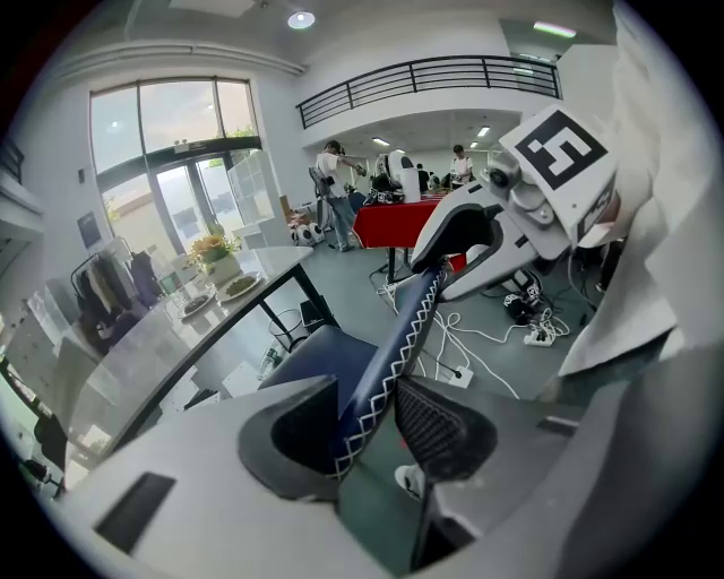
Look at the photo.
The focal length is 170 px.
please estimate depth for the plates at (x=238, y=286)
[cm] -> That's 42.5 cm.
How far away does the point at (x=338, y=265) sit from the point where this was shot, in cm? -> 225.7 cm.
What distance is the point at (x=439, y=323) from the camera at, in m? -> Around 1.134 m.
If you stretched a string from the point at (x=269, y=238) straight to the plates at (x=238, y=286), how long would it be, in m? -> The distance is about 2.614 m.
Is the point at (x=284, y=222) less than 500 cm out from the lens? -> Yes.
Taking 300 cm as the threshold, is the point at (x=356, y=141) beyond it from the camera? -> Yes.
